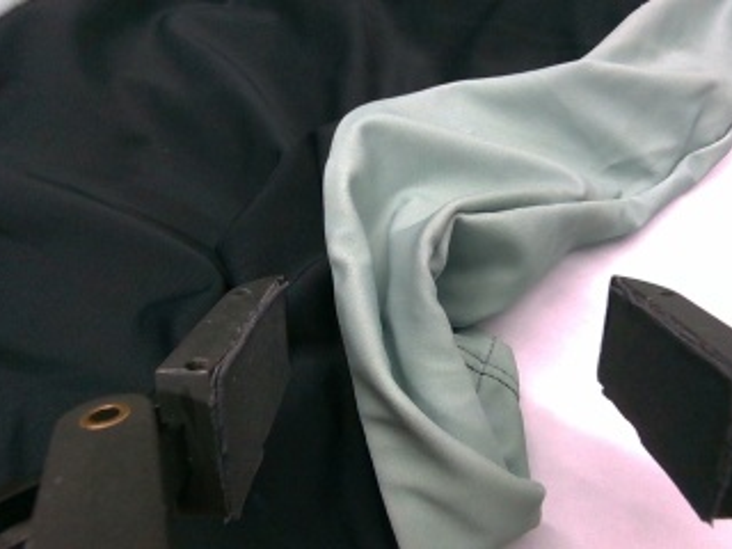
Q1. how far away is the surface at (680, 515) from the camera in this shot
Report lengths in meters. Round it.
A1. Approximately 0.12 m.

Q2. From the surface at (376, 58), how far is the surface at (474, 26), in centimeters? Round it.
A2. Approximately 5 cm.

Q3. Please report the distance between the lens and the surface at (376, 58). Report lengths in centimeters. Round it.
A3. Approximately 19 cm.

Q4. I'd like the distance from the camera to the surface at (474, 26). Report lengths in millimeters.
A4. Approximately 203 mm.

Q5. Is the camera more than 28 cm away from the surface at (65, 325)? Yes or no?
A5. No.

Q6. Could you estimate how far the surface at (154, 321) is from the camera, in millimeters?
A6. Approximately 145 mm.

